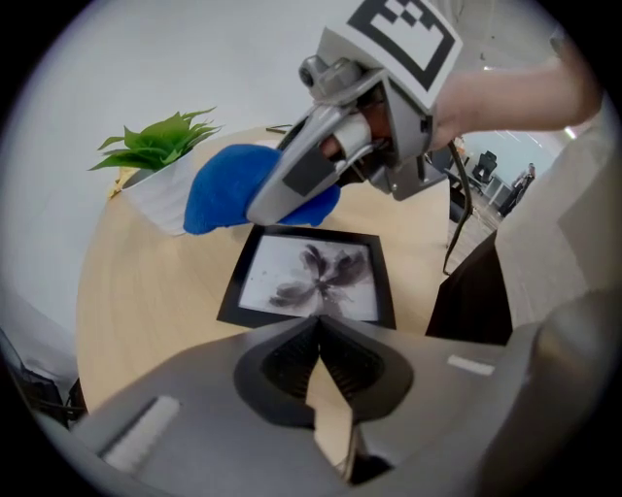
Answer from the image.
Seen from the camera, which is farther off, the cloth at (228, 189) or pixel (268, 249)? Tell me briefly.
It would be pixel (268, 249).
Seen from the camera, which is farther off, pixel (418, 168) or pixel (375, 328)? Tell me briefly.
It would be pixel (418, 168).
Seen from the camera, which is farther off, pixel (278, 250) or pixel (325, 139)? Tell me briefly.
It would be pixel (278, 250).
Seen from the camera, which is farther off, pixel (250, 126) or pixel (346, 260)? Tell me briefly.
It would be pixel (250, 126).
